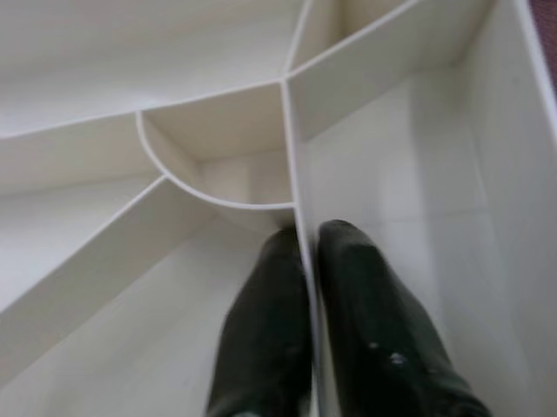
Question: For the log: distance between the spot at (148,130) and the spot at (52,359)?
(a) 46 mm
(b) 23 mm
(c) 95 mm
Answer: (c)

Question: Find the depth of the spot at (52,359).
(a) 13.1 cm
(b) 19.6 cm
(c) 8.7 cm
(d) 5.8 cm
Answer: (a)

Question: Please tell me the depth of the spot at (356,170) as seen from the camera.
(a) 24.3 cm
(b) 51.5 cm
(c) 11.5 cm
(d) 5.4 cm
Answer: (c)

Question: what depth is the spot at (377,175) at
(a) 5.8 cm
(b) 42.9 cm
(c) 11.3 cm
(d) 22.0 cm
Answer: (c)

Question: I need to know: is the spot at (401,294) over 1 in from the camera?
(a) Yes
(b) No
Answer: (a)

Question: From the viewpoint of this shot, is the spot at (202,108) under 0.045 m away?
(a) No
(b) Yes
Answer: (a)

